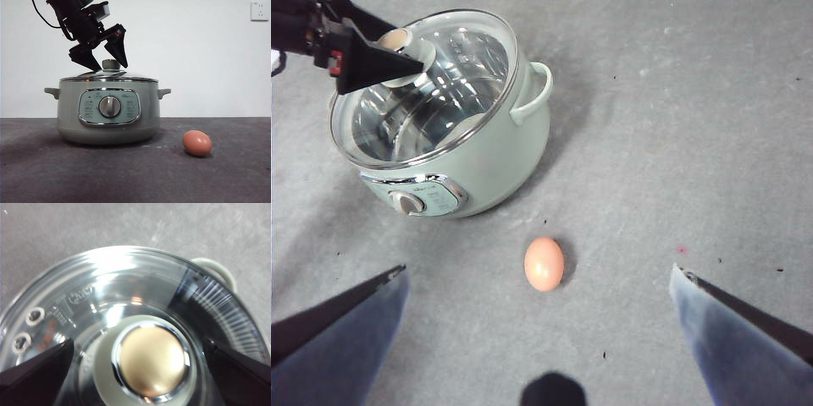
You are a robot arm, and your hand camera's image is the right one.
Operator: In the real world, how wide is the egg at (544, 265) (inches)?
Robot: 1.7
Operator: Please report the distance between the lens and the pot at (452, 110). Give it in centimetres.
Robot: 53.0
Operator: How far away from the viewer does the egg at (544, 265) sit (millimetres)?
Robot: 394
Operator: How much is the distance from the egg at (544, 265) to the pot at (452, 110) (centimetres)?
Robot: 26.8
